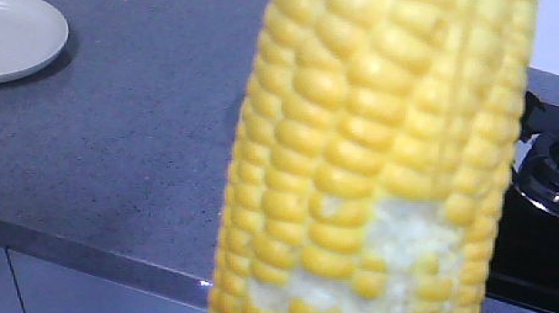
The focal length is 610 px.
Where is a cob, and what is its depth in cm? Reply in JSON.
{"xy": [369, 174], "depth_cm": 8.5}
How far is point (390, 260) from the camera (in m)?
0.089
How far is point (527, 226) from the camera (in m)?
0.692
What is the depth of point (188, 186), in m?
0.637
